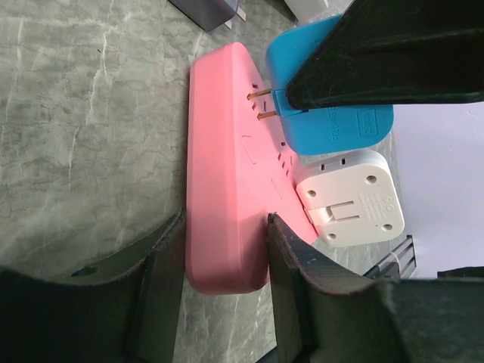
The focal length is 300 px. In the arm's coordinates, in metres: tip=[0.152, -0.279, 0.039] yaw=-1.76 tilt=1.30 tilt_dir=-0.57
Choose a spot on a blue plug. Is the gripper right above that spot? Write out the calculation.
Blue plug: pixel (316, 131)
Going straight down, the gripper lands at: (229, 218)
Gap right in the image ≈ 0.026 m
Gap up in the image ≈ 0.046 m
Image right, in the arm's axes = (cos(yaw), sin(yaw)) = (cos(-1.76), sin(-1.76)) = (-0.188, -0.982)
Image up, in the arm's axes = (-sin(yaw), cos(yaw)) = (0.982, -0.188)
Move = gap right × image right + gap up × image up = 0.026 × (-0.188, -0.982) + 0.046 × (0.982, -0.188) = (0.040, -0.034) m
Target = tip + move = (0.152, -0.279) + (0.040, -0.034) = (0.192, -0.313) m
Length of the move = √(0.040² + (-0.034)²) = 0.052 m
Lined up (within 0.02 m)? 0.052 ≥ 0.02, so no
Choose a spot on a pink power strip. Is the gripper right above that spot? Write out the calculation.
Pink power strip: pixel (243, 162)
Going straight down, the gripper lands at: (229, 218)
Gap right in the image ≈ -0.005 m (as if seen from straight overhead; perspective puts the point's pixel right of the landing spot)
Gap up in the image ≈ 0.026 m
Image right, in the arm's axes = (cos(yaw), sin(yaw)) = (cos(-1.76), sin(-1.76)) = (-0.188, -0.982)
Image up, in the arm's axes = (-sin(yaw), cos(yaw)) = (0.982, -0.188)
Move = gap right × image right + gap up × image up = -0.005 × (-0.188, -0.982) + 0.026 × (0.982, -0.188) = (0.026, 0.000) m
Target = tip + move = (0.152, -0.279) + (0.026, 0.000) = (0.178, -0.279) m
Length of the move = √(0.026² + 0.000²) = 0.026 m
Lined up (within 0.02 m)? 0.026 ≥ 0.02, so no
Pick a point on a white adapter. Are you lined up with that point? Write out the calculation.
White adapter: pixel (346, 192)
Going straight down, the gripper lands at: (229, 218)
Gap right in the image ≈ 0.073 m
Gap up in the image ≈ 0.021 m
Image right, in the arm's axes = (cos(yaw), sin(yaw)) = (cos(-1.76), sin(-1.76)) = (-0.188, -0.982)
Image up, in the arm's axes = (-sin(yaw), cos(yaw)) = (0.982, -0.188)
Move = gap right × image right + gap up × image up = 0.073 × (-0.188, -0.982) + 0.021 × (0.982, -0.188) = (0.007, -0.076) m
Target = tip + move = (0.152, -0.279) + (0.007, -0.076) = (0.159, -0.355) m
Length of the move = √(0.007² + (-0.076)²) = 0.076 m
Lined up (within 0.02 m)? 0.076 ≥ 0.02, so no
